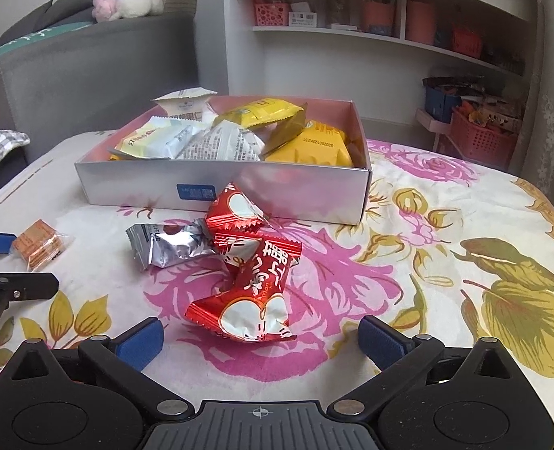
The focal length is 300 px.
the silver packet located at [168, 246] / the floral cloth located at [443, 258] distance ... 18.8 cm.
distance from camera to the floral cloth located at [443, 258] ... 19.2 cm.
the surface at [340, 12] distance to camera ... 82.3 cm.
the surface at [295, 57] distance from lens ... 102.4 cm.
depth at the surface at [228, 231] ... 16.0 cm.
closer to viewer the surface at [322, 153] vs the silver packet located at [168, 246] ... The silver packet located at [168, 246].
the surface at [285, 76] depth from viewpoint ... 108.1 cm.
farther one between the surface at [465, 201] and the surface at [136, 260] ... The surface at [465, 201].
